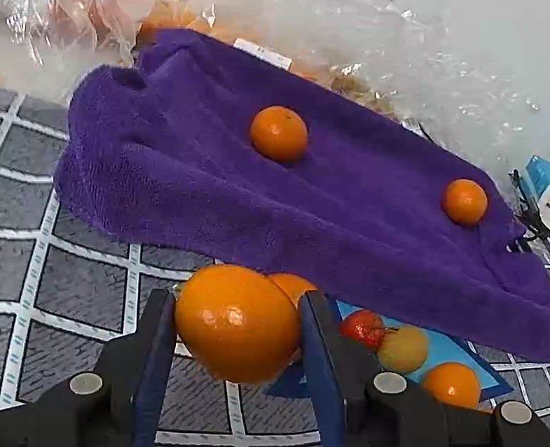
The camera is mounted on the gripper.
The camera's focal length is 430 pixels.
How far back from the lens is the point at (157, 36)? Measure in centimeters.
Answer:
33.2 cm
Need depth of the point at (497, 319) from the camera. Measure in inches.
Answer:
9.7 in
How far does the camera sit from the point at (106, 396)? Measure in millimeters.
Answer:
73 mm
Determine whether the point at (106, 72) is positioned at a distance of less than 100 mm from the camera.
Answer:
no
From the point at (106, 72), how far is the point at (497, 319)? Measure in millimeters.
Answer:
265 mm
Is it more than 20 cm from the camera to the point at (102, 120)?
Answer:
no
